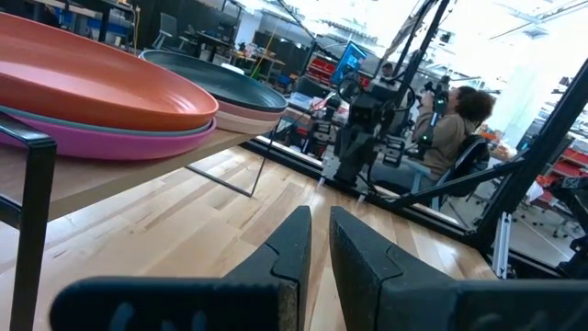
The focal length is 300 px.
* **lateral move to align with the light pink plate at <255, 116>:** left 5.9 cm
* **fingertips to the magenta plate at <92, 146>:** 14.3 cm
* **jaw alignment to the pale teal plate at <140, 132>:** left 10.7 cm, up 1.3 cm
